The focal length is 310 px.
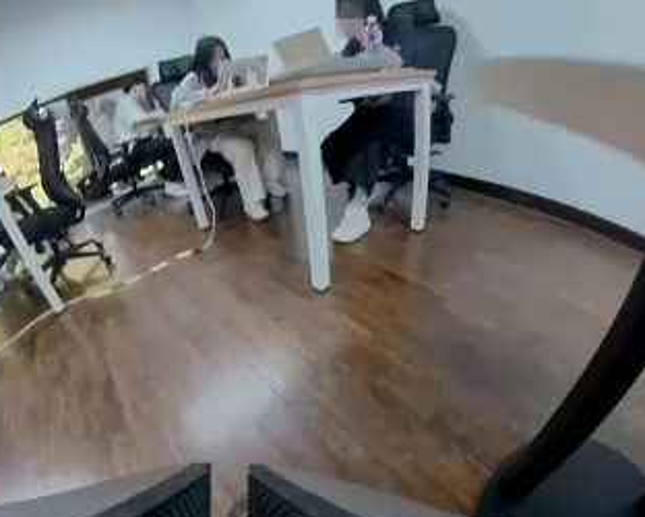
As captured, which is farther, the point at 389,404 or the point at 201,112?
the point at 201,112

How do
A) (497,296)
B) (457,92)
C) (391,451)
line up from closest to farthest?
(391,451), (497,296), (457,92)

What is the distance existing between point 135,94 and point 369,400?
112.38 inches

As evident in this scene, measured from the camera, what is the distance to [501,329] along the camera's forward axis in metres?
0.950

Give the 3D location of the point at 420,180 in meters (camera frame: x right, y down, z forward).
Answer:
(0.444, -0.349, 1.446)

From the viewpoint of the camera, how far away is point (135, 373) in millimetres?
845

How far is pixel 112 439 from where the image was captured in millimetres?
625

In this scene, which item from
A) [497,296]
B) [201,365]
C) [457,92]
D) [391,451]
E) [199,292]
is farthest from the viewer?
[457,92]

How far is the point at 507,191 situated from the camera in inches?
71.25

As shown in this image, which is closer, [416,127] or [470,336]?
[470,336]

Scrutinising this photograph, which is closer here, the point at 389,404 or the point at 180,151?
the point at 389,404

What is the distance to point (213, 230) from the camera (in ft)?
5.926

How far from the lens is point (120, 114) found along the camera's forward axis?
2214mm

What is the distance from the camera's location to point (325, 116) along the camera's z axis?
8.650ft

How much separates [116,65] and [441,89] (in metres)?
2.919

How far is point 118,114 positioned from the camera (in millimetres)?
2216

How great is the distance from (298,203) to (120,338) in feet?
4.443

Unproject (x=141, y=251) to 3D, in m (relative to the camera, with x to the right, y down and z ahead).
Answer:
(-1.095, -0.078, 1.701)

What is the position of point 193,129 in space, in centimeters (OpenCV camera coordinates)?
(-74.4, -81.8, 176.3)

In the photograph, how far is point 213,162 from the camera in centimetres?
193.2

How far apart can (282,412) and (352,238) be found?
0.941 metres

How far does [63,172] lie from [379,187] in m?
1.892

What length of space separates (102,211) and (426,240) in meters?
2.975
